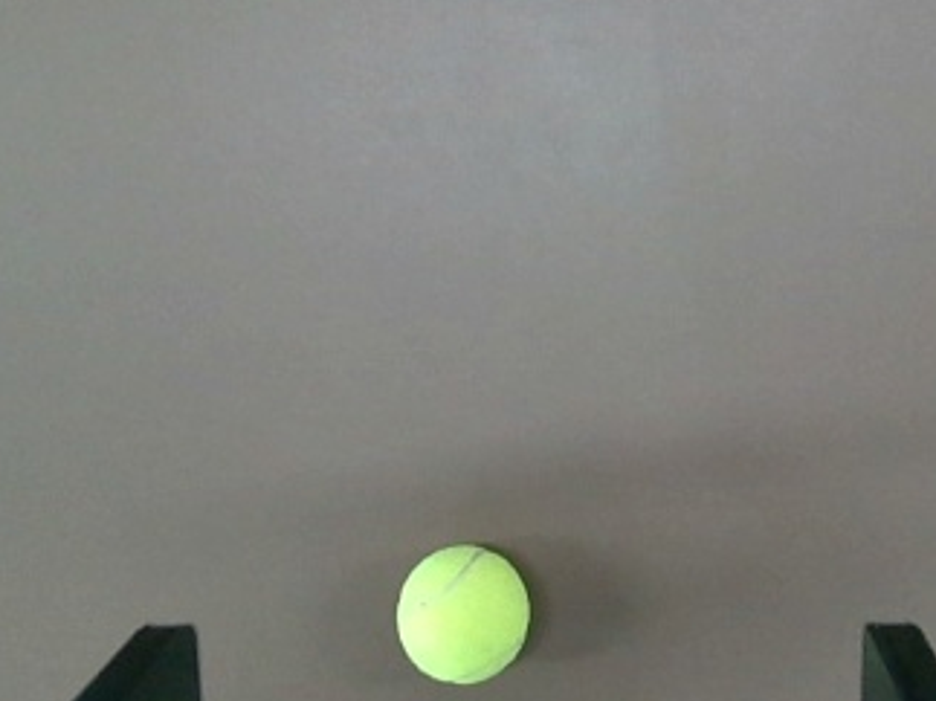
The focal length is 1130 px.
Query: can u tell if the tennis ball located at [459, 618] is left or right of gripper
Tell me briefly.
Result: Left, as far as I can tell.
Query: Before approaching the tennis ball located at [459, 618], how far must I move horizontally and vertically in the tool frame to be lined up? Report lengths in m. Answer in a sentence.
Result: It's 0.062m left and 0.165m down.
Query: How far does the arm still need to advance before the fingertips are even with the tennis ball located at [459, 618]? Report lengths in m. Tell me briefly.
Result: Approximately 0.372m.
